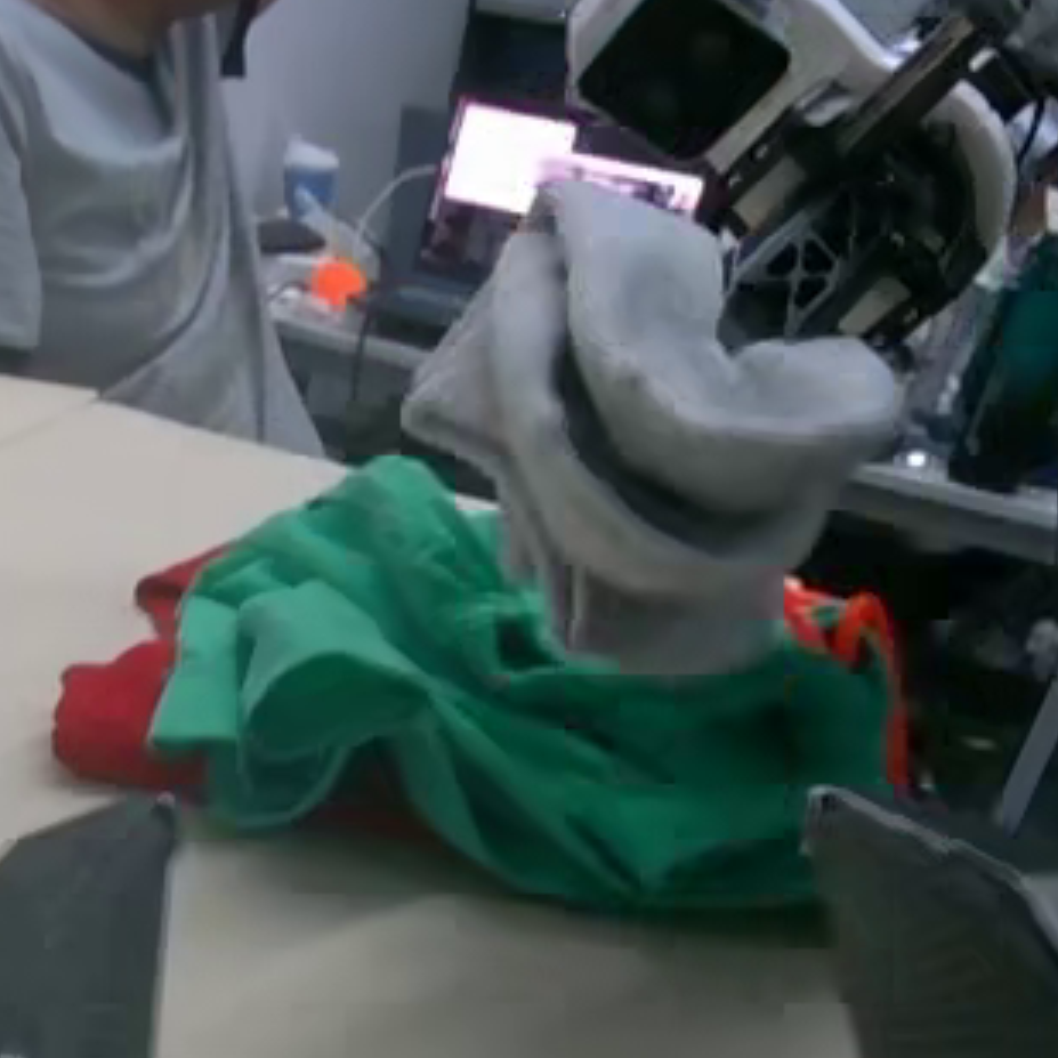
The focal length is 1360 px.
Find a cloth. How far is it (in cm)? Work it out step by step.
Pixel: (364, 628)
Endpoints: (178, 609), (885, 774)
Apparent span = √((885 - 178)² + (774 - 609)²) = 726 px
Real span ≈ 19.9 cm
Depth = focal length × real span / apparent span = 1360 × 19.9 / 726 = 37.3 cm
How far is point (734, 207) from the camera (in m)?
0.302
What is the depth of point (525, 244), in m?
0.266
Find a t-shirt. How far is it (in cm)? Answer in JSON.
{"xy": [90, 234], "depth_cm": 89.3}
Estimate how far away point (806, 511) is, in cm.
24.4
